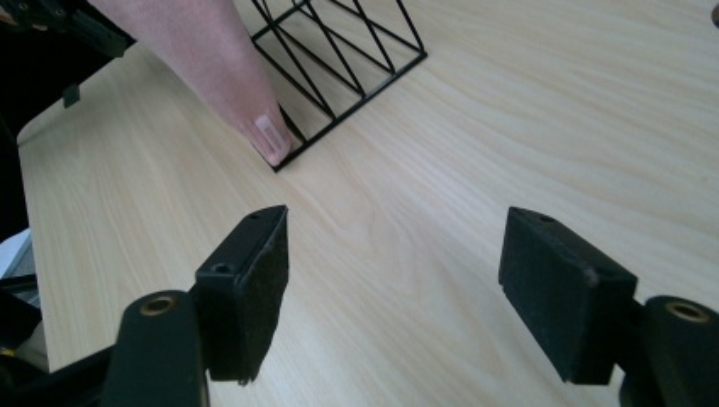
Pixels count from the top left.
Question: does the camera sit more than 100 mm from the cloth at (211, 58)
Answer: yes

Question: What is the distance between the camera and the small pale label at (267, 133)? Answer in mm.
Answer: 266 mm

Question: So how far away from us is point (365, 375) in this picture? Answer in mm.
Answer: 200 mm

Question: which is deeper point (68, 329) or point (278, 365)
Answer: point (68, 329)

